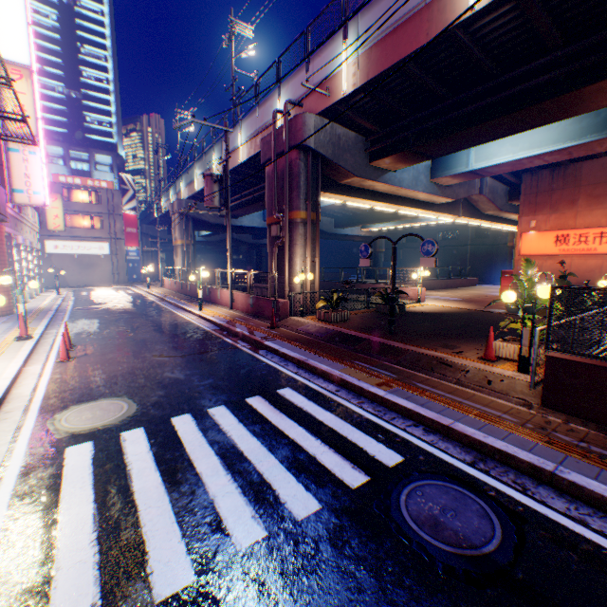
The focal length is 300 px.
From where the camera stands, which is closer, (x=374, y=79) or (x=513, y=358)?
(x=513, y=358)

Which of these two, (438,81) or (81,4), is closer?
(438,81)

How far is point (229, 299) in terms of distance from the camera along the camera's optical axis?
17.1 m

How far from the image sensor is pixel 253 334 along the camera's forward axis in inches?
448

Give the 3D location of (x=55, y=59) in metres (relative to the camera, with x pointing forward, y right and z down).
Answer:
(53.94, -44.08, -43.40)

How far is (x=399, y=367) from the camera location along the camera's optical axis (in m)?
7.77

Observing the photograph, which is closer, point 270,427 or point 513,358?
point 270,427

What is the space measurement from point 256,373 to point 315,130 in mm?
11373

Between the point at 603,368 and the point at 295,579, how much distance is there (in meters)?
5.49

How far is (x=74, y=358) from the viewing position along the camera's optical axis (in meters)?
9.00

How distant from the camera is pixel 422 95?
12375mm

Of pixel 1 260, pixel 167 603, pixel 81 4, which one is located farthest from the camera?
pixel 81 4

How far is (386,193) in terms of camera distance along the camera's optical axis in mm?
18906

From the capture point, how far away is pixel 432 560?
115 inches

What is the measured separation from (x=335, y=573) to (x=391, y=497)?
3.96 feet

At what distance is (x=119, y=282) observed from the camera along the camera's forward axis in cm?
3888

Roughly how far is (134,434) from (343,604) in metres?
4.04

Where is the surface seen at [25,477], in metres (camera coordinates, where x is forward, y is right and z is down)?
(4.03, -3.69, 2.31)

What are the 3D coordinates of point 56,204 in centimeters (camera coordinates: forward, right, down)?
(2702, -2199, -882)

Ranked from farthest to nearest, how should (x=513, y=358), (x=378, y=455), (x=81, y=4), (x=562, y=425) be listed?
(x=81, y=4)
(x=513, y=358)
(x=562, y=425)
(x=378, y=455)

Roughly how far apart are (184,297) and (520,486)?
23.6 m

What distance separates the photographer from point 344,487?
3865mm

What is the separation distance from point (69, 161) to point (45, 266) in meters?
34.0
